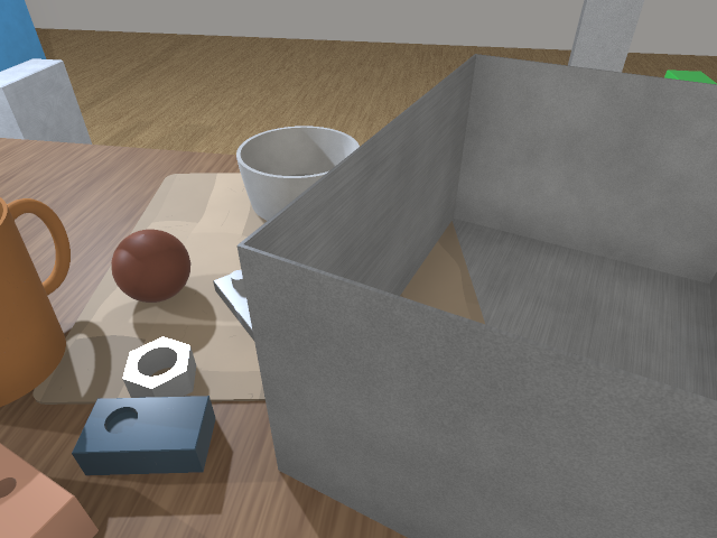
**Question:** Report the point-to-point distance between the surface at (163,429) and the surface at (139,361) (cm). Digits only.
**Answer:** 6.1

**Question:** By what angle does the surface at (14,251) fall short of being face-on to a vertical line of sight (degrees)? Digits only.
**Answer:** 88

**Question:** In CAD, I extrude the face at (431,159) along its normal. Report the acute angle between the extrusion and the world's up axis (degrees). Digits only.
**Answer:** 90

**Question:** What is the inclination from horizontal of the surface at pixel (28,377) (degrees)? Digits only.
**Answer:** 87

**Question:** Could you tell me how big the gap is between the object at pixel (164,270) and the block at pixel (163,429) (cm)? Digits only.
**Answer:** 9.1

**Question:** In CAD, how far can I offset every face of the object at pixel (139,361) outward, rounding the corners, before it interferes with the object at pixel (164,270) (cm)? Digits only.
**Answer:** 4.5

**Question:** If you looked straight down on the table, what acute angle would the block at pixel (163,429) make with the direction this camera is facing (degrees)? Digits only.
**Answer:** 88

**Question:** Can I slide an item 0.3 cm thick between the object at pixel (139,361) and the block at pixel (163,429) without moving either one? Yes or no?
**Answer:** Yes

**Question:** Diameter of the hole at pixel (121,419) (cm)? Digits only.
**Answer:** 1.8

